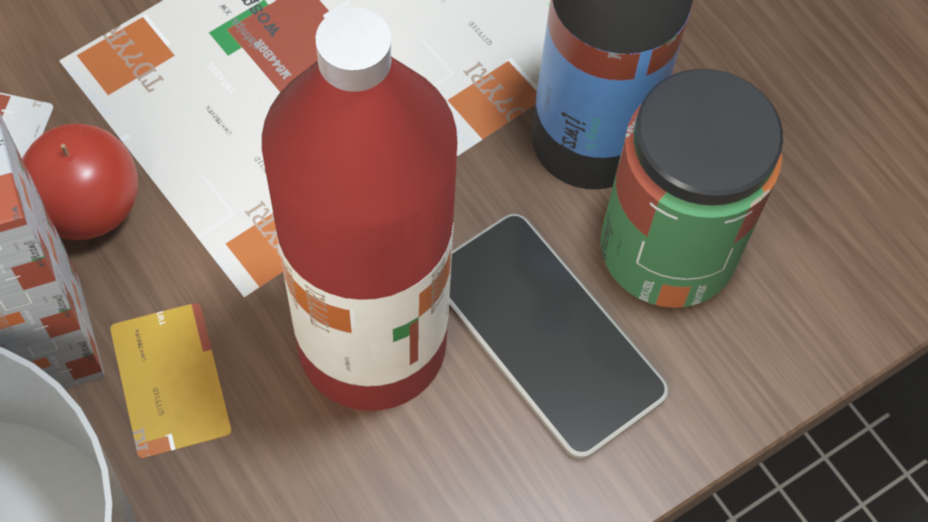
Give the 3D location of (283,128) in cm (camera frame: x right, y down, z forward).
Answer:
(-7.8, -5.7, 63.5)

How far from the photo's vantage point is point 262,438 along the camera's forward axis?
0.838 meters

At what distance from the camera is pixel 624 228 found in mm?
829

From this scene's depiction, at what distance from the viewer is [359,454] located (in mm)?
836

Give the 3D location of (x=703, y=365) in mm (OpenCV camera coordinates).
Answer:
(141, 61, 867)

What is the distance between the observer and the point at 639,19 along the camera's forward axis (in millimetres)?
754

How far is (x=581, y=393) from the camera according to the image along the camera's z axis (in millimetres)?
848

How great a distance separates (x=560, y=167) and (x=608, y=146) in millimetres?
47

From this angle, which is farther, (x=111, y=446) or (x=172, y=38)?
(x=172, y=38)

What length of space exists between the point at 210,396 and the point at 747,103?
1.131 ft

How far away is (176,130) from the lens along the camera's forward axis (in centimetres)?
92.5

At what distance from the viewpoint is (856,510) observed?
1.460 metres

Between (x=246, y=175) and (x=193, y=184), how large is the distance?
0.108 ft

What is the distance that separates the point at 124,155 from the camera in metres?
0.862

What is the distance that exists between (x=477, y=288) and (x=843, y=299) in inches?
8.75

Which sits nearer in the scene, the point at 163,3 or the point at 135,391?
the point at 135,391
